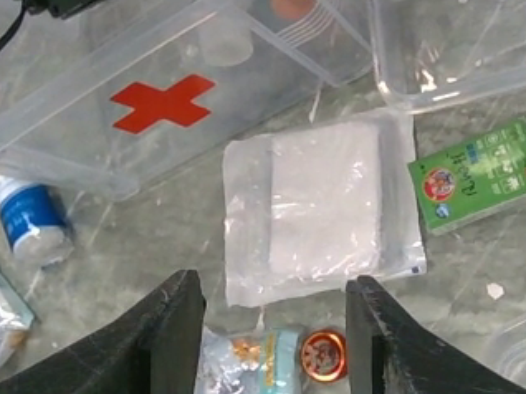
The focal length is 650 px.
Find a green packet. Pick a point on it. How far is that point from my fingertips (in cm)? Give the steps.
Where the fingertips would meet: at (285, 282), depth: about 14.9 cm
Green packet: at (478, 176), depth: about 28.5 cm
Forward = object depth - fingertip depth = 28.5 - 14.9 = 13.6 cm
Right of the fingertips: about 8.2 cm
Down from the fingertips: about -3.1 cm
Total distance = sqrt(forward^2 + right^2 + down^2) = sqrt(13.6^2 + 8.2^2 + (-3.1)^2) = 16.2 cm
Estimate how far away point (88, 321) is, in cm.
41.3
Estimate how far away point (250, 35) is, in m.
0.288
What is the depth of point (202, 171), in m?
0.389
